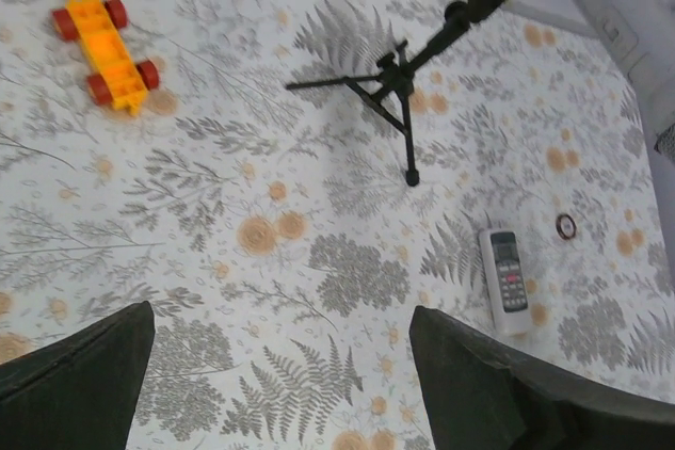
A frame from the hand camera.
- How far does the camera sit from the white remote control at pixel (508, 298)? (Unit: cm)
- approx. 57.4cm
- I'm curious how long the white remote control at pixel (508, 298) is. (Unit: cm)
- approx. 13.5cm
